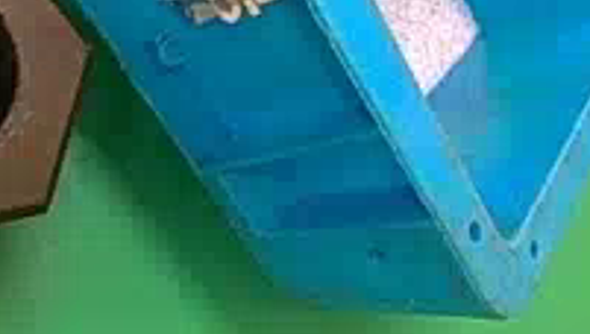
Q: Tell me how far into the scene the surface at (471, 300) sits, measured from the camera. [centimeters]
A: 20.6 centimeters
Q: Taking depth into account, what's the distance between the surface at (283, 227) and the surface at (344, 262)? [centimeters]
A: 2.6 centimeters
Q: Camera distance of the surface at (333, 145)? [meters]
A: 0.202 meters
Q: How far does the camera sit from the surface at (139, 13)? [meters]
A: 0.224 meters
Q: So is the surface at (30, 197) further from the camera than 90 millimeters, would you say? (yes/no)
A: Yes
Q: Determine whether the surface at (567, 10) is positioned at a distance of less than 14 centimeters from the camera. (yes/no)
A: No
